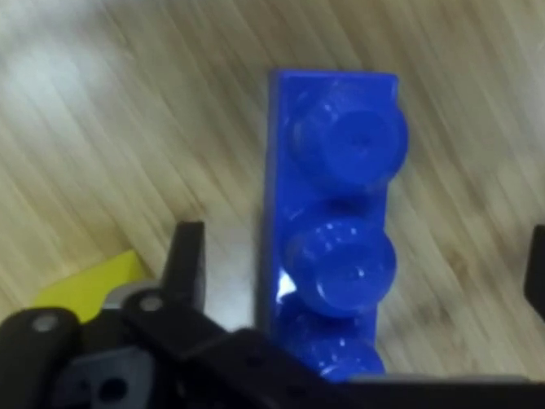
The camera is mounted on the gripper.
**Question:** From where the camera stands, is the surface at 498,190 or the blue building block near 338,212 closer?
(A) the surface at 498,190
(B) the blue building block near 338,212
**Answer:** B

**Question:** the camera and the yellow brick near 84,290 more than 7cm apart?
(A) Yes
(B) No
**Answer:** A

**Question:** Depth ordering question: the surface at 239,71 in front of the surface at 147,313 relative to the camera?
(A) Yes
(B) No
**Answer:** B

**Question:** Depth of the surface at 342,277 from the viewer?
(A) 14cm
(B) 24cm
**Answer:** A

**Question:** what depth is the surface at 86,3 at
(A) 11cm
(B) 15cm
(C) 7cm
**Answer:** B

